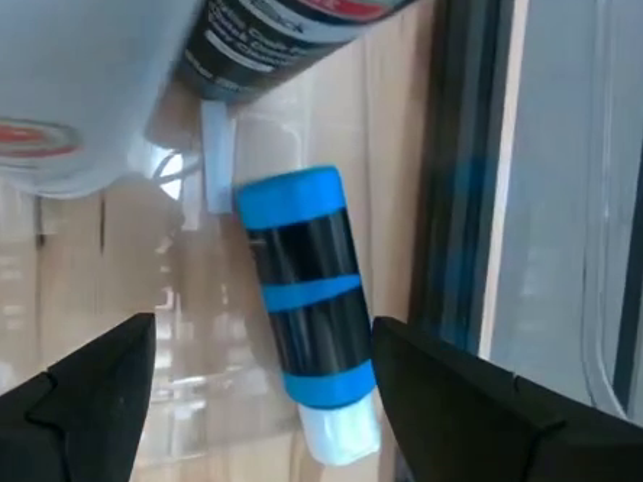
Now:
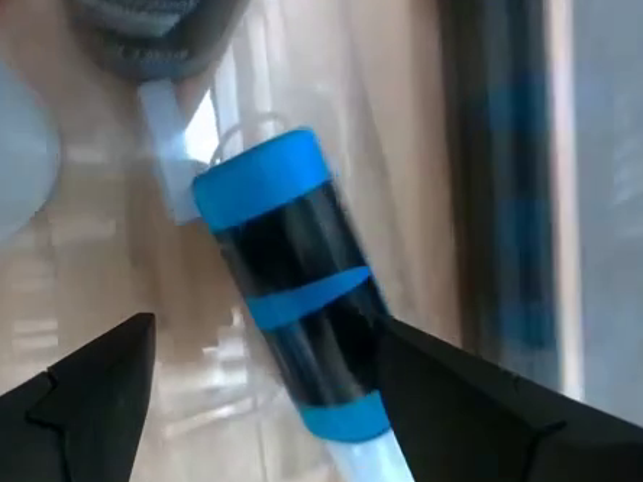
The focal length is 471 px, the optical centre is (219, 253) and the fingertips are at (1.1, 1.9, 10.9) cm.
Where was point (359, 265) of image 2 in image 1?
[355, 272]
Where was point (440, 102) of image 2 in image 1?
[419, 165]
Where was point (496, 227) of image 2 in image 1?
[445, 267]
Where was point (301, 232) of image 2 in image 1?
[319, 242]
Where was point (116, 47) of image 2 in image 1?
[204, 71]
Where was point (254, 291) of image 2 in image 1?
[270, 281]
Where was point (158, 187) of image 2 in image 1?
[201, 184]
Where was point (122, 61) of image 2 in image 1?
[202, 82]
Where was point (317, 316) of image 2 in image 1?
[318, 306]
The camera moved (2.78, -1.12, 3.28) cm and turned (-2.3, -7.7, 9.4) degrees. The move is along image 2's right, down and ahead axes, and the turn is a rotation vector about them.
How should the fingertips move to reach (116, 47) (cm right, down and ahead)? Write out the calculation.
Same point in image 1: (204, 71)
Lens distortion: small
Without the rotation = (204, 71) rotated by (2.3, 7.7, -9.4) degrees = (236, 49)
Disparity in x = 236 − 116 = 120 px
Pixels from centre = 236 − 219 = 17 px
Depth = (focal length × move right − pixels from centre × move ahead) ÷ disparity = (471 × 2.78 − 17 × 3.28) ÷ 120 = (1309.38 − 55.76) ÷ 120 = 1253.62 ÷ 120 = 10.4 cm
Right of the camera = (x − centre x) × depth ÷ focal length = (116 − 219) × 10.4 ÷ 471 = -2.3 cm
Down from the camera = (y − centre y) × depth ÷ focal length = (47 − 253) × 10.4 ÷ 471 = -4.5 cm
Offset = (right, down, depth) − fingertips = (-2.3, -4.5, 10.4) − (1.1, 1.9, 10.9) = (-3.4, -6.4, -0.5) cm
Between the fingers? no
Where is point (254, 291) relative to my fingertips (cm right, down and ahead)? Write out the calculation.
Same point in image 1: (270, 281)
Lens distortion: small
Without the rotation = (270, 281) rotated by (2.3, 7.7, -9.4) degrees = (337, 248)
Disparity in x = 337 − 254 = 83 px
Pixels from centre = 337 − 219 = 118 px
Depth = (focal length × move right − pixels from centre × move ahead) ÷ disparity = (471 × 2.78 − 118 × 3.28) ÷ 83 = (1309.38 − 387.04) ÷ 83 = 922.34 ÷ 83 = 11.1 cm
Right of the camera = (x − centre x) × depth ÷ focal length = (254 − 219) × 11.1 ÷ 471 = 0.8 cm
Down from the camera = (y − centre y) × depth ÷ focal length = (291 − 253) × 11.1 ÷ 471 = 0.9 cm
Offset = (right, down, depth) − fingertips = (0.8, 0.9, 11.1) − (1.1, 1.9, 10.9) = (-0.3, -1.0, 0.2) cm
Between the fingers? maybe
